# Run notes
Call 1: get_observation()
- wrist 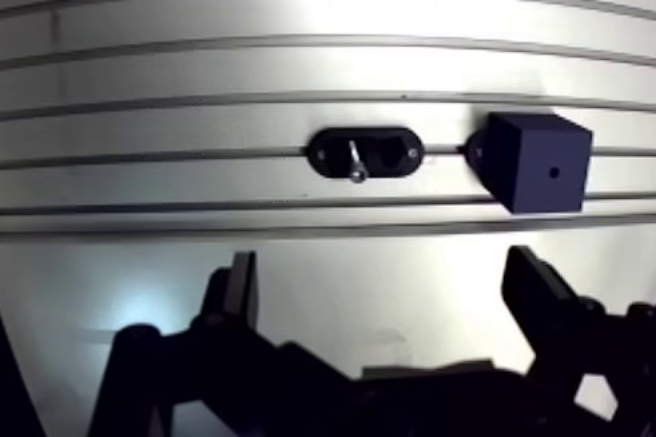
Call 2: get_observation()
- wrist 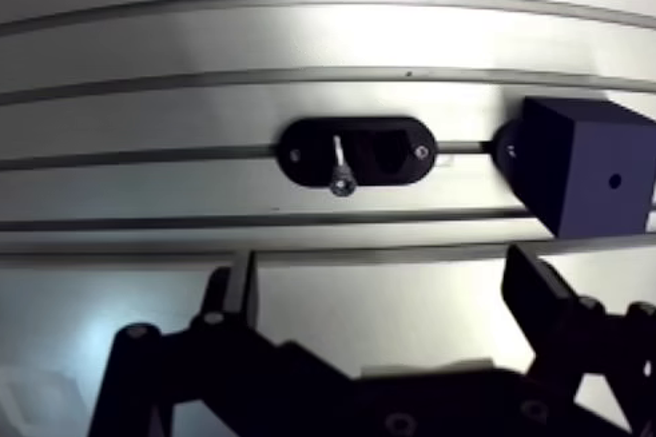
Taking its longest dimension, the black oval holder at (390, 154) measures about 106 mm.
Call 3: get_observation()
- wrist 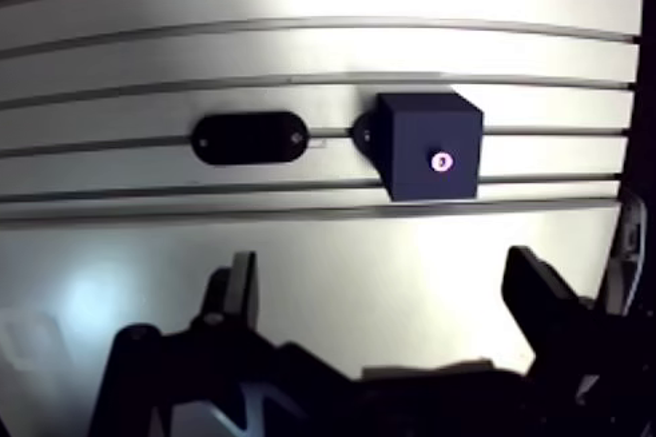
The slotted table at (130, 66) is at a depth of 429 mm.
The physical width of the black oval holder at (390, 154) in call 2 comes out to 44 mm.
